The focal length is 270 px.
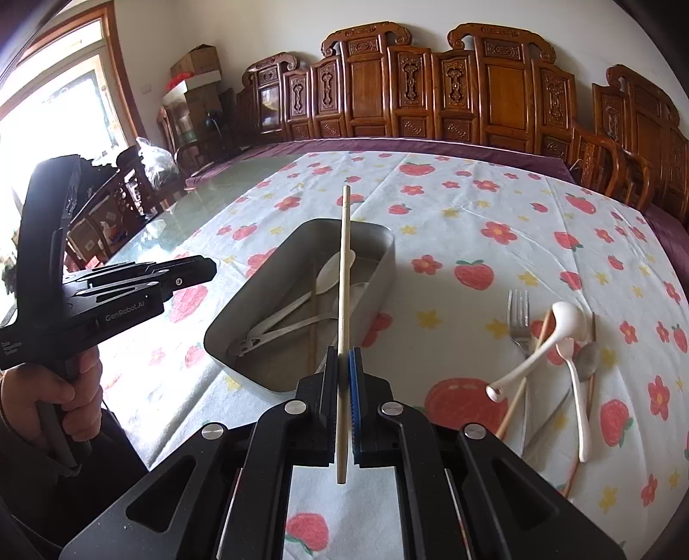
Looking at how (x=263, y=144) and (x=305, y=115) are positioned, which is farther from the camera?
(x=263, y=144)

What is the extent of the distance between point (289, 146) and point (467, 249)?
4.454 feet

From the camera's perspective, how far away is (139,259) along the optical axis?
0.498 meters

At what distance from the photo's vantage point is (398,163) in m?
0.565

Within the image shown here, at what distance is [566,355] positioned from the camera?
7.29 inches

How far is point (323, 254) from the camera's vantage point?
34.5 cm

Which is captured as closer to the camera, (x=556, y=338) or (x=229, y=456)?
(x=229, y=456)

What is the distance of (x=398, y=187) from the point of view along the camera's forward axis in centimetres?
46.8

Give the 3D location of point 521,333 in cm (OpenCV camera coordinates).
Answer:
(17.5, 4.2, 21.6)

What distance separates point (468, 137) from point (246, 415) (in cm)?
130.4

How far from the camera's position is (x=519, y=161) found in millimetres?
772

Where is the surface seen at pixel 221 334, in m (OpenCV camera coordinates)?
(-0.118, 0.042, 0.238)

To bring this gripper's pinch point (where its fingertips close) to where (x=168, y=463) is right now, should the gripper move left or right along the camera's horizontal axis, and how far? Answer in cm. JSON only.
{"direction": "left", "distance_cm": 4.8}

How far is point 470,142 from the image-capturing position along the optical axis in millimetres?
984

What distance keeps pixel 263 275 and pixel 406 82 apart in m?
1.268

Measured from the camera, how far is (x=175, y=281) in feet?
0.513

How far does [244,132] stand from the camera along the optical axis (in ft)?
5.284

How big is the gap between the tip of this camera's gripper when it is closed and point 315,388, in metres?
0.038

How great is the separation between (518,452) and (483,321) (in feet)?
0.443

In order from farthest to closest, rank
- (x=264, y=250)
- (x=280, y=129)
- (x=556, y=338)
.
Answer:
(x=280, y=129) → (x=264, y=250) → (x=556, y=338)

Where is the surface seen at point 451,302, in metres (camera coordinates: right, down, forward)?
(0.115, 0.012, 0.264)

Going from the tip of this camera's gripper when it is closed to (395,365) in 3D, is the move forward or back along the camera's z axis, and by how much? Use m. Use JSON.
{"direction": "forward", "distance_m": 0.098}

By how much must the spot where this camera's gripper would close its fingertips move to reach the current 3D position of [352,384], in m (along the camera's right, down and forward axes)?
(0.002, -0.002, -0.034)

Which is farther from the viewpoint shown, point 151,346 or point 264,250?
point 264,250

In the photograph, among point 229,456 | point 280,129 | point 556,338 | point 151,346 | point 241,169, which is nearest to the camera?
point 229,456

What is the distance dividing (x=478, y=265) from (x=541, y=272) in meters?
0.089

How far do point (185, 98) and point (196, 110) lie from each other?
139mm
